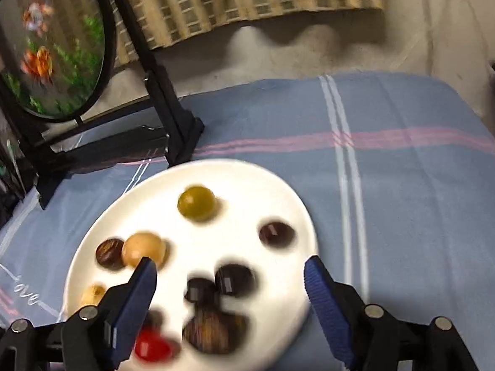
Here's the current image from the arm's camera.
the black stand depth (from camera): 27cm
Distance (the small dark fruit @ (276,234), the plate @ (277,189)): 5cm
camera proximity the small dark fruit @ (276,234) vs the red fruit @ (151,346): the red fruit
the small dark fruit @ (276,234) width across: 3cm
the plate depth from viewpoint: 24cm
